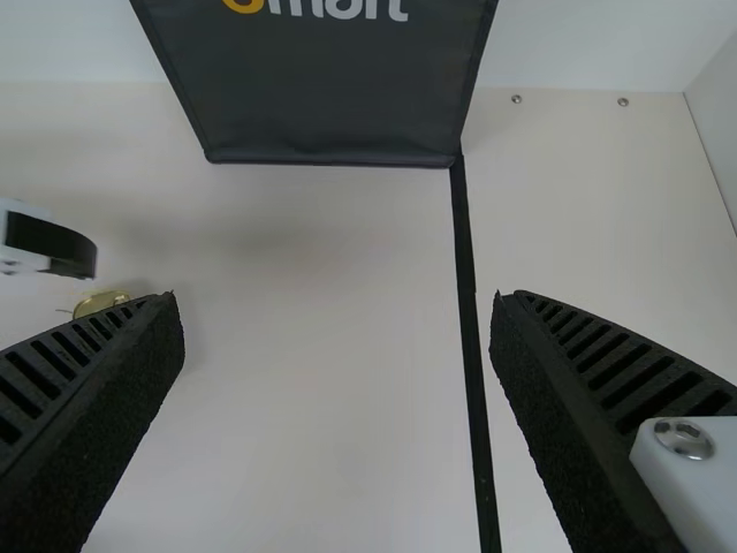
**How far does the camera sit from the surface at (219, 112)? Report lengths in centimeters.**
roughly 46.8 cm

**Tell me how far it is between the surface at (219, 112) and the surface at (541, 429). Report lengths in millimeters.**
roughly 471 mm

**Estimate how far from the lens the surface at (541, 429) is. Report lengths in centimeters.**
roughly 8.5 cm

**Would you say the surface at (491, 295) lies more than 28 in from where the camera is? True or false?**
false

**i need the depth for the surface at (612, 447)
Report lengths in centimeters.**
roughly 6.6 cm

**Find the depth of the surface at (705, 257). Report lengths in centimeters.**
roughly 50.2 cm

